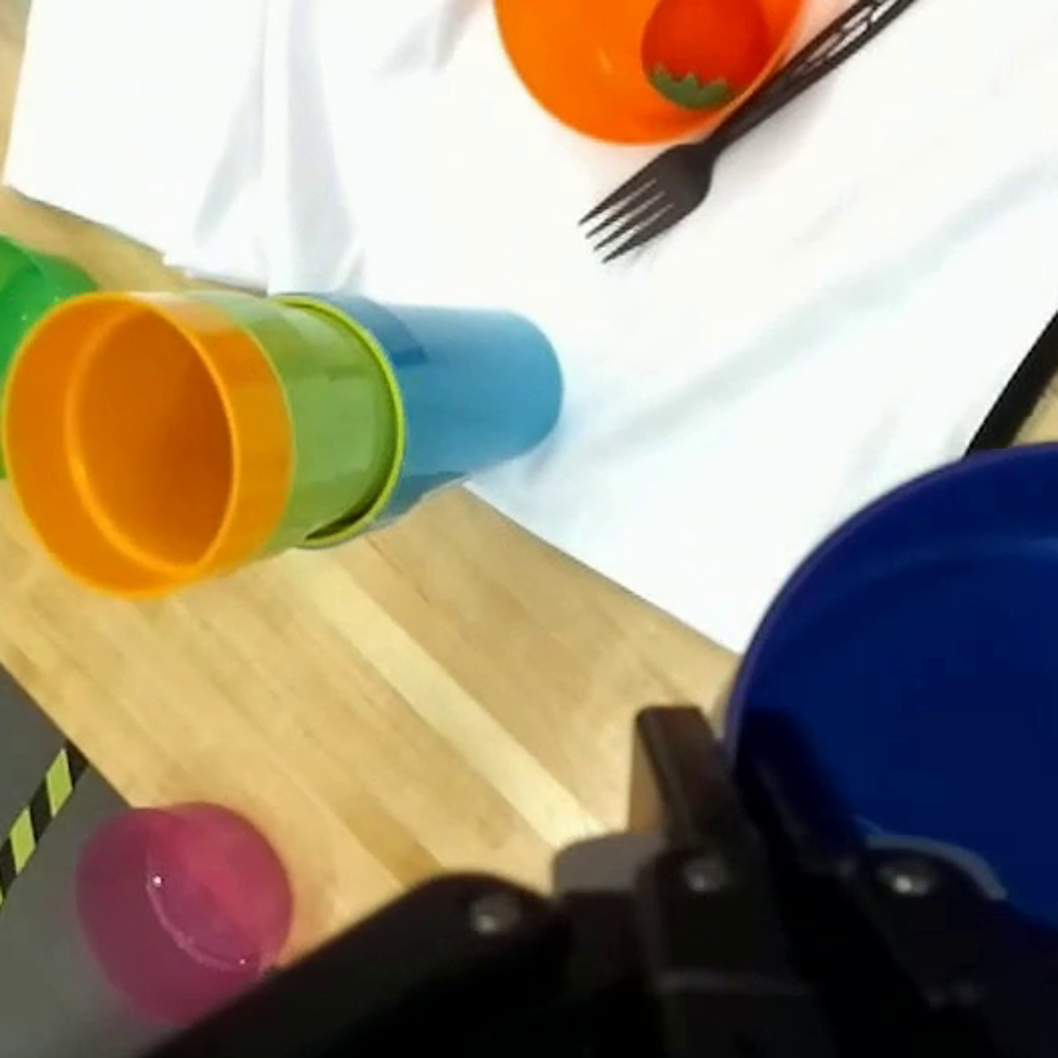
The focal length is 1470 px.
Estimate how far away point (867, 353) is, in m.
0.554
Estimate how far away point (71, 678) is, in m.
0.795
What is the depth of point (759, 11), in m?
0.516
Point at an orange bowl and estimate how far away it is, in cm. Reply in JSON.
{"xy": [646, 17], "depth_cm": 55.3}
